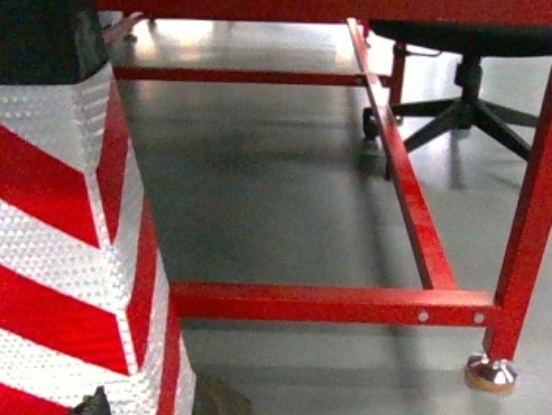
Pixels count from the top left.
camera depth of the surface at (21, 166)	51.4 centimeters
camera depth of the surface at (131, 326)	57.2 centimeters
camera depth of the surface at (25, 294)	54.8 centimeters
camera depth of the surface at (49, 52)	49.7 centimeters
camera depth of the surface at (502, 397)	91.7 centimeters
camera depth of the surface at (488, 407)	89.6 centimeters
